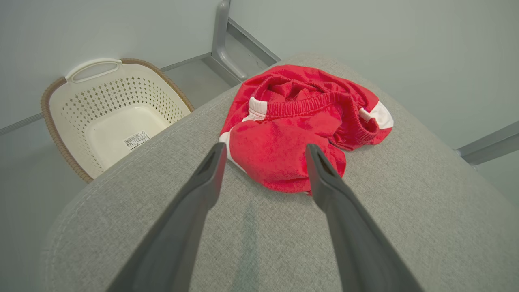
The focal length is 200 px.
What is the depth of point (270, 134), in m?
0.178
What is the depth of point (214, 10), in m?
0.565
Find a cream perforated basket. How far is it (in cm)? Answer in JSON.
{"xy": [121, 95], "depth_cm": 54.0}
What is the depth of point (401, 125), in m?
0.311
